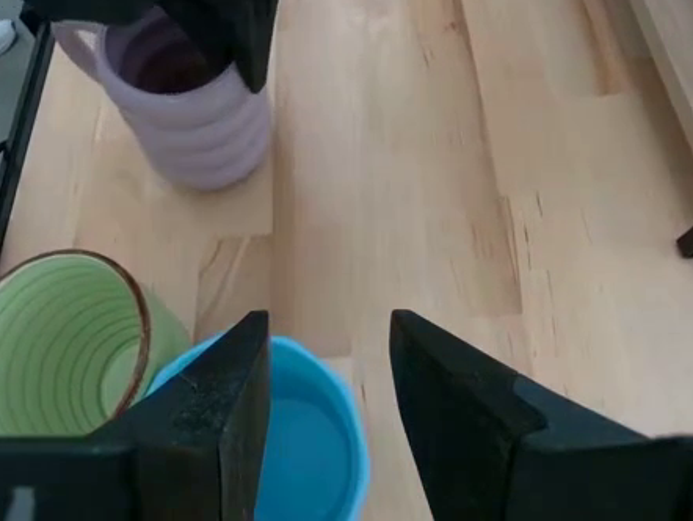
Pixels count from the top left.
If a banner gradually covered the image from the top down, which of the blue mug @ 314,473 or the green mug @ 69,338 would be hidden first?
Answer: the green mug
If the green mug @ 69,338 were pushed directly away from the centre of the photo, which way would it move in the image, right or left?
Answer: left
If I put my fingers on the left side of the blue mug @ 314,473, from the camera's view, are they between the blue mug @ 314,473 and the green mug @ 69,338?
Answer: yes
